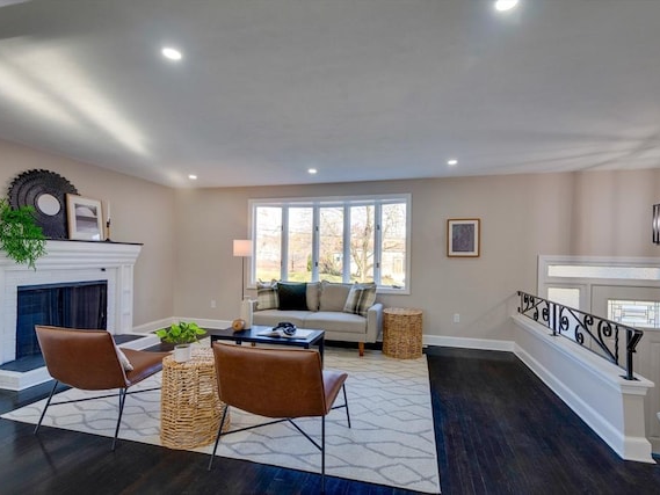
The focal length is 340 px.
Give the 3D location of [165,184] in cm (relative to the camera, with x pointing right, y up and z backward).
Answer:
(-278, 106, -589)

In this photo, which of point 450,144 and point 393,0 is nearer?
point 393,0

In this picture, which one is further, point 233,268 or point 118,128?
point 233,268

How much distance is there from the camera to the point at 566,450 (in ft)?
7.55

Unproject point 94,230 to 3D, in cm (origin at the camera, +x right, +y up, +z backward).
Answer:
(-311, 23, -464)

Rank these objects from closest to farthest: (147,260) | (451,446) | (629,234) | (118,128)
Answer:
1. (451,446)
2. (118,128)
3. (629,234)
4. (147,260)

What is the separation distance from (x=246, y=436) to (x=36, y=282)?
323 cm

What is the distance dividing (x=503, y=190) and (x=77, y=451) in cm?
526

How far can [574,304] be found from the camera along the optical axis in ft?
14.9

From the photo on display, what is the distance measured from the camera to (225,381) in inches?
79.5

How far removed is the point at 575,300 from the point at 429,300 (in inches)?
74.8

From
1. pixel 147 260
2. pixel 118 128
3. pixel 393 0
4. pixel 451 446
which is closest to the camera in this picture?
pixel 393 0

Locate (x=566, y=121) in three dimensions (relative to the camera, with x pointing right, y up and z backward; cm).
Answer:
(201, 107, -287)

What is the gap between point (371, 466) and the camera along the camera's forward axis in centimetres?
211

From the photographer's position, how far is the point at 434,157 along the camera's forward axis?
158 inches

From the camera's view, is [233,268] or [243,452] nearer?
[243,452]

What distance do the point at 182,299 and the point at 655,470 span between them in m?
6.17

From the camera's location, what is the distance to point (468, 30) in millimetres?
1783

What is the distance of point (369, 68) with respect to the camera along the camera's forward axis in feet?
7.14

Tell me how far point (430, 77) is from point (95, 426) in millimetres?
3452

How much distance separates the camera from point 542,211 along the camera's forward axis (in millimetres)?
4663

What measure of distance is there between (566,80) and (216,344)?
276cm

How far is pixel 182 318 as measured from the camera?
6125 mm
